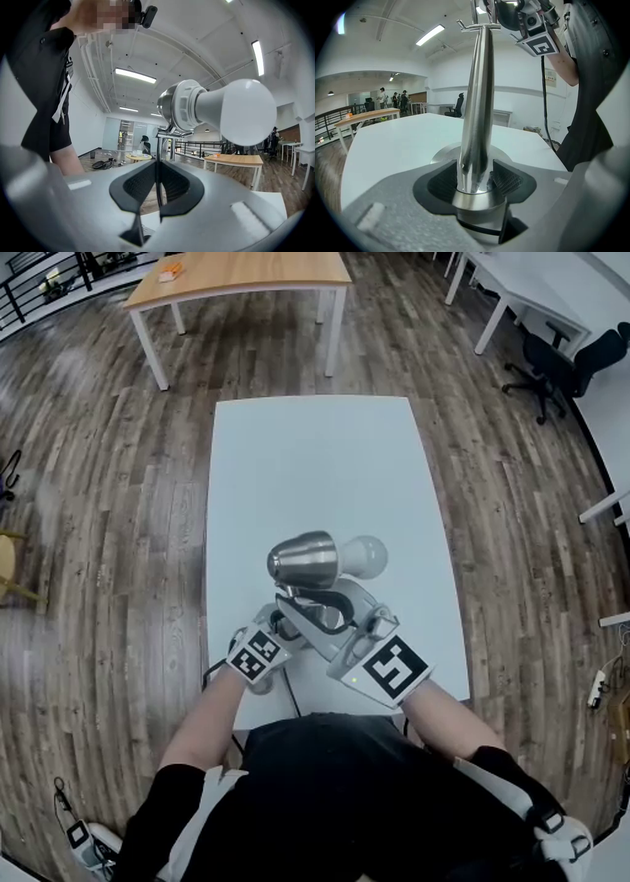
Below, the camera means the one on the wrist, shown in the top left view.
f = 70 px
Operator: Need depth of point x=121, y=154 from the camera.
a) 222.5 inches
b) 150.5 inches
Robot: b
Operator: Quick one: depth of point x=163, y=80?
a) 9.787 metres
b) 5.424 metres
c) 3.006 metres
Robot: c
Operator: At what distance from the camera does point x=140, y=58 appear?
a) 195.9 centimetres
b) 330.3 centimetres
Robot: a
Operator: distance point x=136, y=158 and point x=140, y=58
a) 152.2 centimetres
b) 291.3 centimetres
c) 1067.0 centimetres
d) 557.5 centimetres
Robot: b
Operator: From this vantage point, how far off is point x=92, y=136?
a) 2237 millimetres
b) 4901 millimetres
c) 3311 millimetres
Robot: c
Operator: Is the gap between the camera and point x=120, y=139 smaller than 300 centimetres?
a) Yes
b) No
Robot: b
